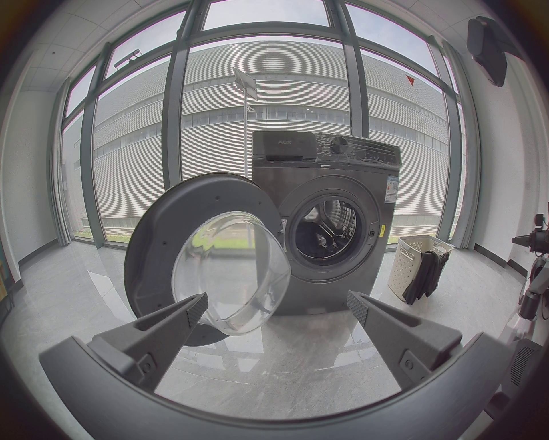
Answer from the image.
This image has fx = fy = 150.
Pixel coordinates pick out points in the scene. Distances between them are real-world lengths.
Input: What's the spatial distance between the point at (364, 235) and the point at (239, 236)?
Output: 0.510 metres.
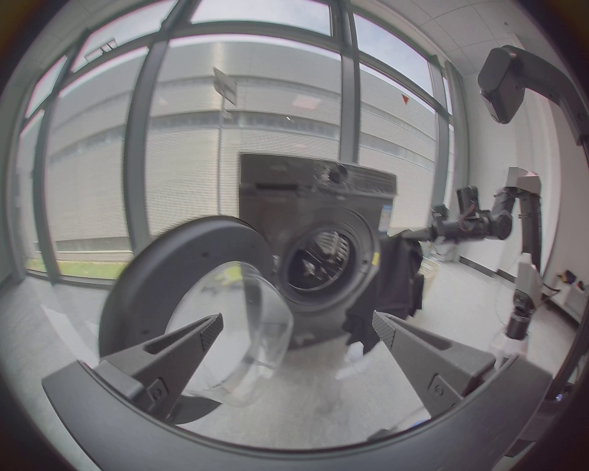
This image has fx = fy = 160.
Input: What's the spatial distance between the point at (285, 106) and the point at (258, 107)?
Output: 0.181 metres.
